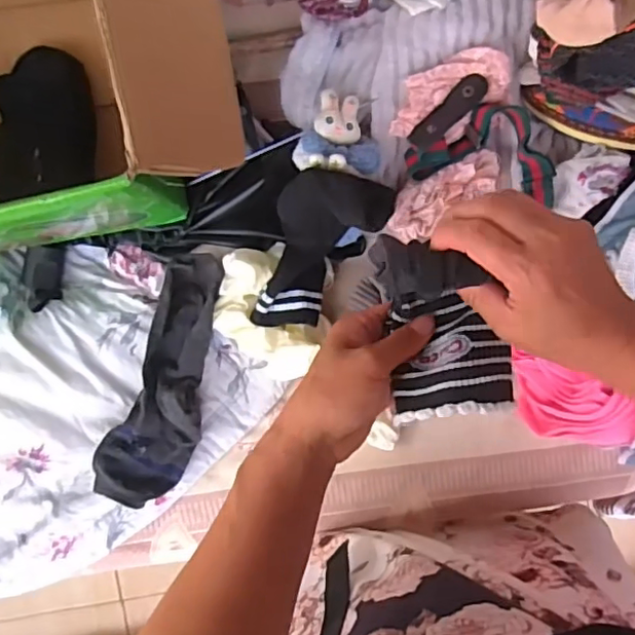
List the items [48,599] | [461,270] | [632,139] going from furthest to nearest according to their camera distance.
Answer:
1. [48,599]
2. [632,139]
3. [461,270]

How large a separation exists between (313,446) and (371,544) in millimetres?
304

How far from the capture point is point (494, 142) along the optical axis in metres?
0.623

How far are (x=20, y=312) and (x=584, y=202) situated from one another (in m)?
0.580

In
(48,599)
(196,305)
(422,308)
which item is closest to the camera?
(422,308)

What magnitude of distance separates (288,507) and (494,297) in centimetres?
16.2

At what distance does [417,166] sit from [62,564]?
584mm

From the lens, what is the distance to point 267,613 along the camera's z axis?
309 millimetres

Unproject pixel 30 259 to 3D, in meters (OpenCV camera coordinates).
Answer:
(-0.297, -0.061, 0.670)

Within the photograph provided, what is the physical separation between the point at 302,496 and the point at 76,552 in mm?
485

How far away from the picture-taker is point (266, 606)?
30.9 centimetres

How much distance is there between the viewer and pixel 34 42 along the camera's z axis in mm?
652

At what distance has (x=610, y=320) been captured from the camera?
1.005 ft

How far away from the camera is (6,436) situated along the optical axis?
67.2 centimetres

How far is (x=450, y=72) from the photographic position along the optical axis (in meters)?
0.583

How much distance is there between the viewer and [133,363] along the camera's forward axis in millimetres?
676

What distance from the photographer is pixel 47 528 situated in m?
0.697

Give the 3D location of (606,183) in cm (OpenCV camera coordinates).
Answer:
(28.0, -12.9, 55.4)

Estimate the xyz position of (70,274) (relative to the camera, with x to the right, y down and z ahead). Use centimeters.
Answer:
(-26.2, -4.6, 68.5)

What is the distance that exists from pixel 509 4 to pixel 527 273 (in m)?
0.407

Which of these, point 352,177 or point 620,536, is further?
point 620,536

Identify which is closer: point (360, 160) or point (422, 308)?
point (422, 308)

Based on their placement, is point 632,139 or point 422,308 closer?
point 422,308
